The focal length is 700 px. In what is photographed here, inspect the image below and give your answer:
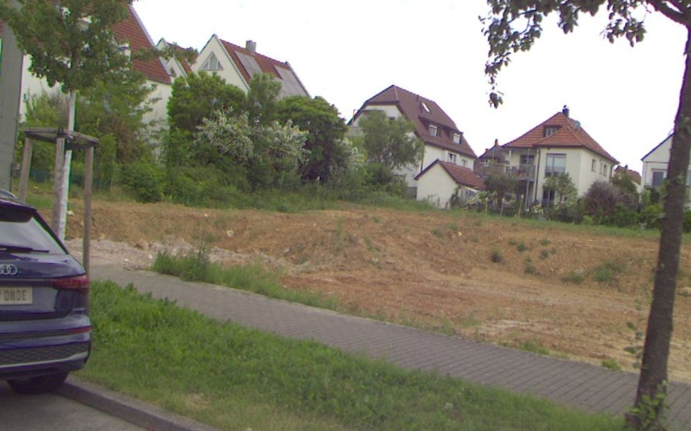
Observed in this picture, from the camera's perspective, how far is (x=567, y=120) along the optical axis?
64116 mm

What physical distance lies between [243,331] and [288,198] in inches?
1296

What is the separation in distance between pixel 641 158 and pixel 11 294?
57.4 metres

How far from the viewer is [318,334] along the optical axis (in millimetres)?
7959

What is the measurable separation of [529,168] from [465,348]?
5485cm

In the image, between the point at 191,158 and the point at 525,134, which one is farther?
the point at 525,134

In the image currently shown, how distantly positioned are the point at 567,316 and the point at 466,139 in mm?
62885

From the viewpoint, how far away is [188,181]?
110 ft

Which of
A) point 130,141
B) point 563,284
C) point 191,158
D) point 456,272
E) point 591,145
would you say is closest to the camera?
point 456,272

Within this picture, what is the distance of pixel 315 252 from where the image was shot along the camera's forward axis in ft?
66.6

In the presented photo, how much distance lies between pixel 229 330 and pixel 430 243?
16476 millimetres

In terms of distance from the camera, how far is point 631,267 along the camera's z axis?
21.3 m

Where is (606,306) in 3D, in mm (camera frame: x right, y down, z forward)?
(5845, 1971, 15283)

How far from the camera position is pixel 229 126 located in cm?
3667

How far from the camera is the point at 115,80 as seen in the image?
26.2ft

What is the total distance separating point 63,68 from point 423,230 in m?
19.5

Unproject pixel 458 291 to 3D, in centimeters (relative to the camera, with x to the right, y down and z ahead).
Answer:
(249, 161, 1525)

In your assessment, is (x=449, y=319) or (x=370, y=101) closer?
(x=449, y=319)

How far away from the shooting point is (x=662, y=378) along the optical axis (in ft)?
14.2

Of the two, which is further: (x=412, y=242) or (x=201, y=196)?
(x=201, y=196)

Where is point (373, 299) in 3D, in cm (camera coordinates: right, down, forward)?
(51, 141, 1215)

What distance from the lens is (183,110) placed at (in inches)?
1505

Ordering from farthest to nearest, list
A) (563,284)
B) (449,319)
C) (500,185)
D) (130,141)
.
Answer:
1. (500,185)
2. (130,141)
3. (563,284)
4. (449,319)
